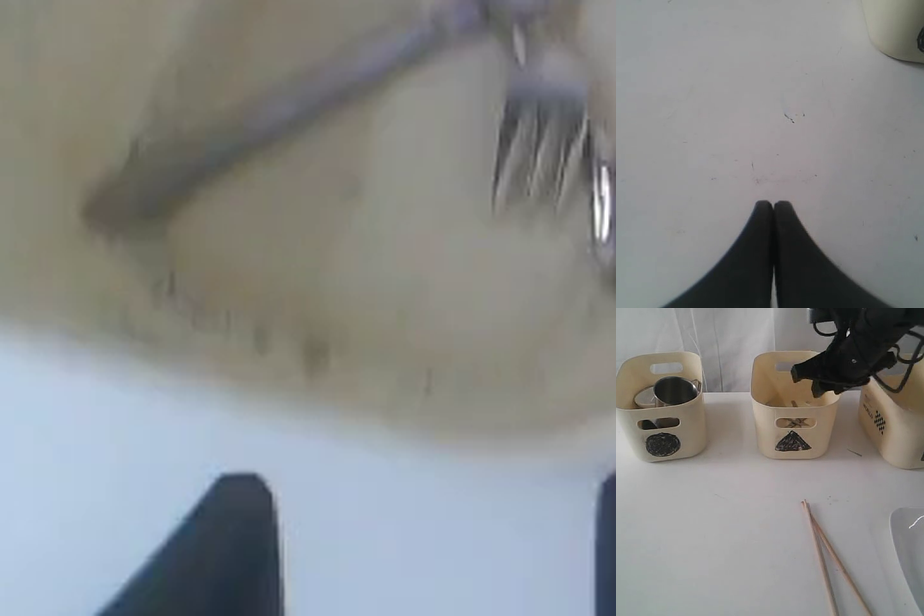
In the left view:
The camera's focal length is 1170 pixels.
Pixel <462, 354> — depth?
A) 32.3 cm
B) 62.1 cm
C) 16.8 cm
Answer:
A) 32.3 cm
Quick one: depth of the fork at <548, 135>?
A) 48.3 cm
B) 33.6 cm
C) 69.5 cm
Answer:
B) 33.6 cm
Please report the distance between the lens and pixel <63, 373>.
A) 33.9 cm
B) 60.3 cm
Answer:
A) 33.9 cm
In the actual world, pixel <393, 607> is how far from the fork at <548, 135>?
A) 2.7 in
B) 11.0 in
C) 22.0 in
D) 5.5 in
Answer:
D) 5.5 in
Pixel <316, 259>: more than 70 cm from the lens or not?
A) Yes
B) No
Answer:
B) No
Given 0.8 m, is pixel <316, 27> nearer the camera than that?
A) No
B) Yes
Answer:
B) Yes
